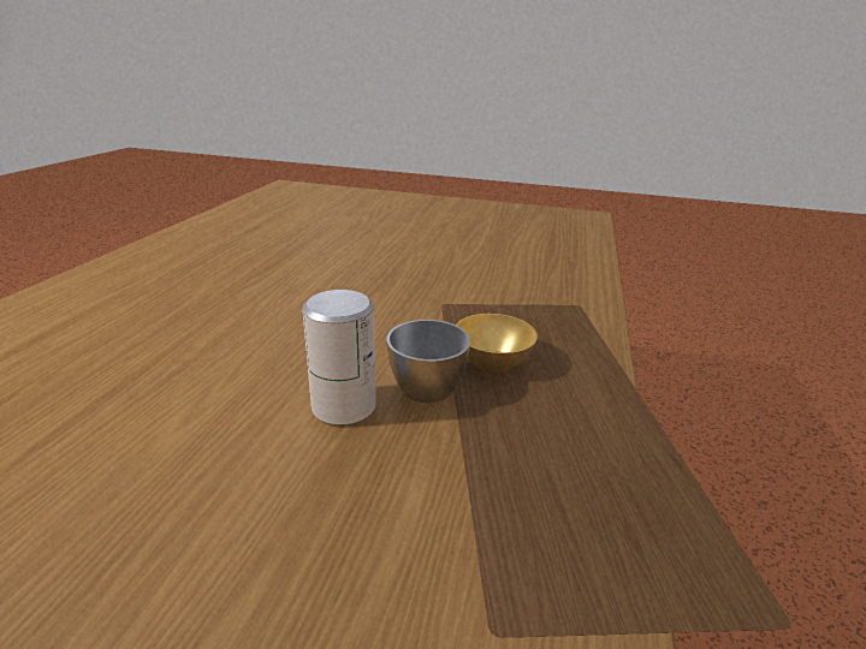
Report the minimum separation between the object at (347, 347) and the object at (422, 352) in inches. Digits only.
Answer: 0.7
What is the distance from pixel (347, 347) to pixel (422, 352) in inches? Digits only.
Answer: 5.6
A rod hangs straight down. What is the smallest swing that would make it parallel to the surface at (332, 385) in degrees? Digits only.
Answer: 0
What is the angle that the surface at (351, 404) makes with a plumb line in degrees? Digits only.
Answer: 0
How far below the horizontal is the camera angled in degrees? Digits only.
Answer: 28
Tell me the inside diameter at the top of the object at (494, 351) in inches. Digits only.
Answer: 3.6
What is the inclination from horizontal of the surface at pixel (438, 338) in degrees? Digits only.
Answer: 81
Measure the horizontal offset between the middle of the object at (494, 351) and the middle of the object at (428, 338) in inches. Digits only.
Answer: 3.8
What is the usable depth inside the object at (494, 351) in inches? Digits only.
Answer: 1.5
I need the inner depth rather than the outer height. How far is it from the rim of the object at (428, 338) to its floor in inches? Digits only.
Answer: 2.2
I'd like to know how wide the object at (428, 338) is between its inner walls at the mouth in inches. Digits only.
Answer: 3.3
